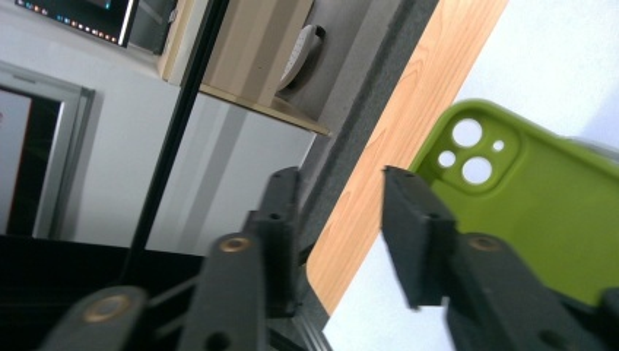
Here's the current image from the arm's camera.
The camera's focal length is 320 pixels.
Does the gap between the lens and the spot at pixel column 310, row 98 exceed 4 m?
no
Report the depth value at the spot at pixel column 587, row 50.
0.203 m
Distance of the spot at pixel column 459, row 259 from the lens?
0.067 m
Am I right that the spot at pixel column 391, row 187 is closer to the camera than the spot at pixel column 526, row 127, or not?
yes
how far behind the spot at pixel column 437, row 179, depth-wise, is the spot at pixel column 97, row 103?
0.865 m
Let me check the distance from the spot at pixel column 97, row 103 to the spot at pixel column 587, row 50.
1.202 m
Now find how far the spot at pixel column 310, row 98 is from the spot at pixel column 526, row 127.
1.606 m
